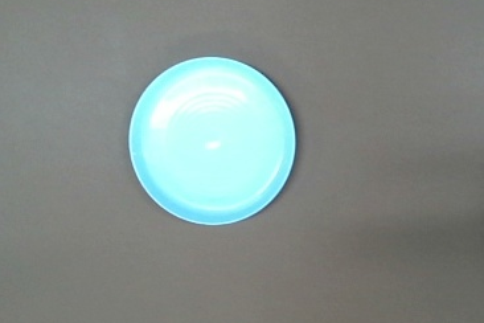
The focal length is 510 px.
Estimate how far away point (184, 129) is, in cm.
58.1
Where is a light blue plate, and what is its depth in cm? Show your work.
Position in the image: (213, 138)
Edge pixels: (212, 57), (212, 224)
Size in the image = 224 - 57 = 167 px
Physical size ~ 18.6 cm
Distance = focal length * physical size / size in the image = 510 * 18.6 / 167 = 56.8 cm
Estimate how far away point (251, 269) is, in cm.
60.1
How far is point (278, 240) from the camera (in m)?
0.60
